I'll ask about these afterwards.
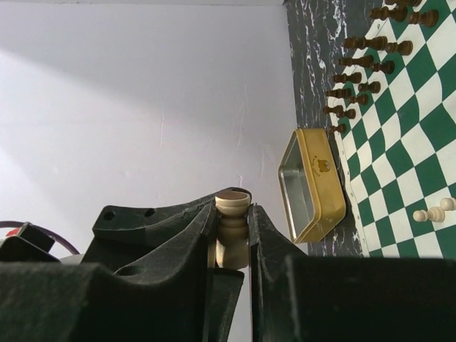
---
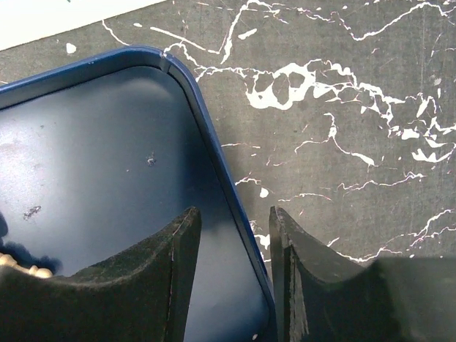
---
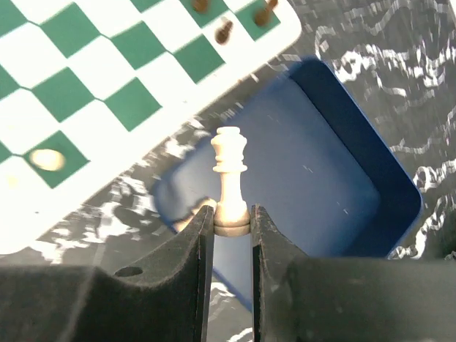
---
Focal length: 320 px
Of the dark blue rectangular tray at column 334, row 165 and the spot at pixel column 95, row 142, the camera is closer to the spot at pixel column 95, row 142.
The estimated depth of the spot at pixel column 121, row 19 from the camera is 10.8 in.
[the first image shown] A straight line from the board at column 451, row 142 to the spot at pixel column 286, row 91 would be 21.8 in long.
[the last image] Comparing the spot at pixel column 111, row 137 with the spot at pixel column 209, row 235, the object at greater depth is the spot at pixel column 111, row 137.
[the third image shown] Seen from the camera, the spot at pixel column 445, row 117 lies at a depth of 14.6 in.
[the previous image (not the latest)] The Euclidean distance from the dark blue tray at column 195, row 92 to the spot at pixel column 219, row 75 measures 0.7 in.
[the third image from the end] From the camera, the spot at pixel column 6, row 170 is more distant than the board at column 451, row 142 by 17.7 in.
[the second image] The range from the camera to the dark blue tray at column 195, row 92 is 6.5 in.
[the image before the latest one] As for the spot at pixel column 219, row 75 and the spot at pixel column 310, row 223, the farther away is the spot at pixel column 310, row 223.
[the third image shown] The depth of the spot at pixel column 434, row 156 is 14.4 in.
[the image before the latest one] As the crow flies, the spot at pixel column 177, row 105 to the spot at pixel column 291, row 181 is 3.2 in.
